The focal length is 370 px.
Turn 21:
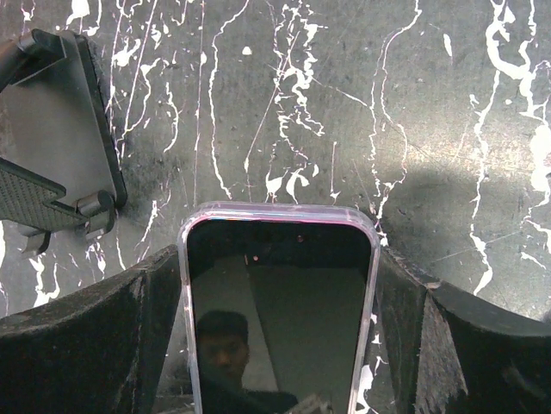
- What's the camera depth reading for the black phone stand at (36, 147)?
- 0.254 m.
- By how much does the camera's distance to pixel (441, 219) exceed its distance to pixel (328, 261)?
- 0.039 m.
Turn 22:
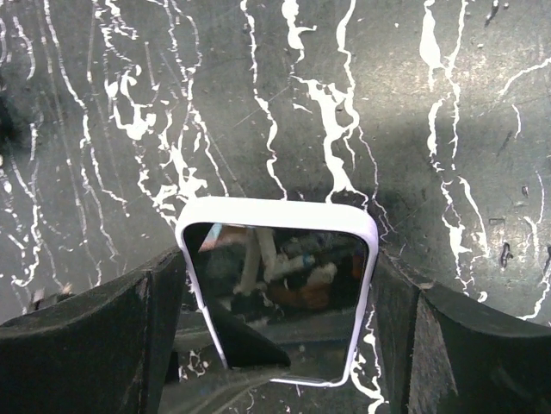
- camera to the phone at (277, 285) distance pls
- 0.150 m.
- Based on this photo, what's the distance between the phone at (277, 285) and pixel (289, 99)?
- 0.109 m.
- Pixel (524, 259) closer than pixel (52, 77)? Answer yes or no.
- Yes.
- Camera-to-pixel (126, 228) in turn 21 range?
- 0.241 m.
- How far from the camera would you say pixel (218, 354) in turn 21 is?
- 0.154 m.
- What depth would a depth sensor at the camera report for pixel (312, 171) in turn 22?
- 0.213 m.
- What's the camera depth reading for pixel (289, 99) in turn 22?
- 0.209 m.
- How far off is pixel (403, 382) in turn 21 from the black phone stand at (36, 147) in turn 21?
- 0.261 m.
